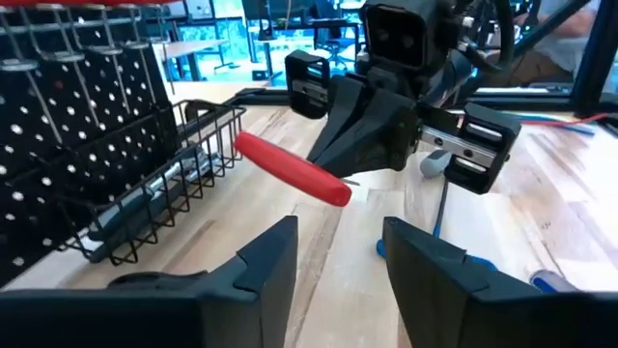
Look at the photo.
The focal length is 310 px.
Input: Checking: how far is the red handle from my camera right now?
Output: 155 millimetres
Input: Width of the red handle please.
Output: 15 millimetres
